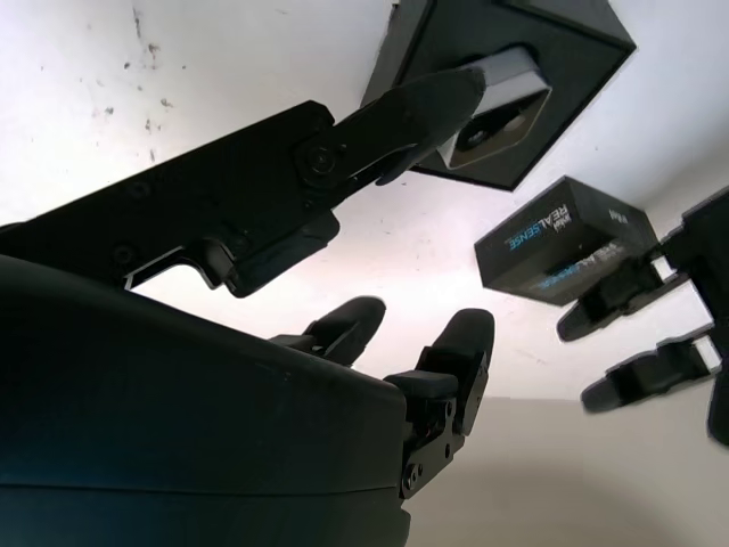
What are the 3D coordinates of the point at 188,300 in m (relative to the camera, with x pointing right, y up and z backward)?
(-0.166, -0.023, -0.399)

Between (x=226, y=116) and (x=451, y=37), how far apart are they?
131mm

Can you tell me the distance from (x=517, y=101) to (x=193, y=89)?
0.516 feet

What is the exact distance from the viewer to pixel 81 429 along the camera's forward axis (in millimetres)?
49

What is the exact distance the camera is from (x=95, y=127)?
24.0 cm

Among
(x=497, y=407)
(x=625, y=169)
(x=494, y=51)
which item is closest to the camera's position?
(x=494, y=51)

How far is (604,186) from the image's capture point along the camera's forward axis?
0.288 m

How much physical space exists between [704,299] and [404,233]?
18.5 cm

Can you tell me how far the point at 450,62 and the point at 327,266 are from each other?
0.217 meters

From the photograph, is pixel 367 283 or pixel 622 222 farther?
pixel 367 283

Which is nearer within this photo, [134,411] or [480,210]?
[134,411]

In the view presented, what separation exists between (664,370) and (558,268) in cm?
9.1

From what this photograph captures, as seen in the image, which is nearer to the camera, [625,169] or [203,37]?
[203,37]

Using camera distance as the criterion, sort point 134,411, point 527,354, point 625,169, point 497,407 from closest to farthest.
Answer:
point 134,411 < point 625,169 < point 527,354 < point 497,407

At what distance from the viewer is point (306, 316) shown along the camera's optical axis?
438 millimetres

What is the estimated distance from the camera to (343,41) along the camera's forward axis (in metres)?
0.206

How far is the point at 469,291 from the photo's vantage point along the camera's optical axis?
41.0 centimetres

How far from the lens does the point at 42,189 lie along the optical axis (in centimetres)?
27.7

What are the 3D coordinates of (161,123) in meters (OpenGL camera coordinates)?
(-0.115, 0.081, -0.240)

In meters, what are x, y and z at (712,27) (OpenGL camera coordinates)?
(0.155, 0.113, -0.204)

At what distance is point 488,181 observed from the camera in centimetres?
22.9

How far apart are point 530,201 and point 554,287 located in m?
0.068

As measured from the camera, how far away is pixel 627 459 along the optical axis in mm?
774
